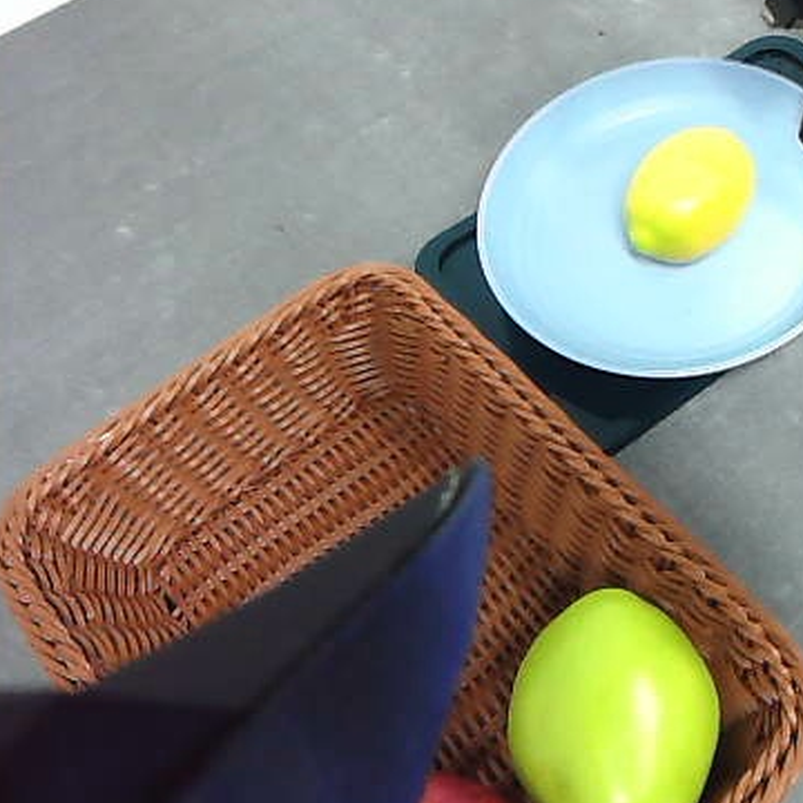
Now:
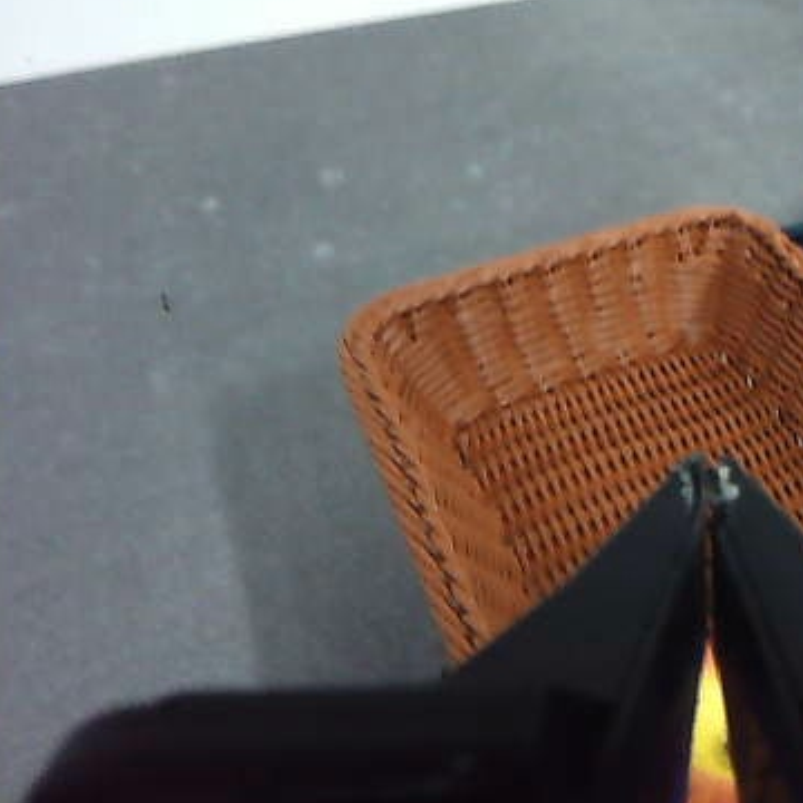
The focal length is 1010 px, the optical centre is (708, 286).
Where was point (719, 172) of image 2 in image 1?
[384, 164]
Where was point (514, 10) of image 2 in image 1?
out of view
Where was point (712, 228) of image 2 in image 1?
[353, 293]
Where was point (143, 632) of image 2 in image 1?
out of view
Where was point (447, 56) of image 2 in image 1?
[66, 79]
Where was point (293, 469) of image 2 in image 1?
[12, 648]
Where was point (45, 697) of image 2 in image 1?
out of view
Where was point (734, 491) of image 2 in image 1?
on the gripper
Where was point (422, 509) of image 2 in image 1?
hidden
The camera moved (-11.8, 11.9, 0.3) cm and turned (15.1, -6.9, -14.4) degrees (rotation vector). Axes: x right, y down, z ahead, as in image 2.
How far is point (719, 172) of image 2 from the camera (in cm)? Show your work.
Same point in image 1: (384, 164)
Lens distortion: small
With the camera's turn undone = (384, 164) rotated by (-15.1, 6.9, 14.4) degrees = (521, 369)
Parallax in x = 521 - 719 = -198 px
Pixels from centre = 521 - 708 = -187 px
Depth = (focal length * move right - pixels from centre * move ahead) / parallax = (1010 * (-11.8) - (-187) * 0.3) / (-198) = (-11918 - (-56.1)) / (-198) = -11861.9 / (-198) = 59.9 cm
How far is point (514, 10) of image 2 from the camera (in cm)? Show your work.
Same point in image 1: out of view, so can't triangulate
Depth ~ 76.4 cm
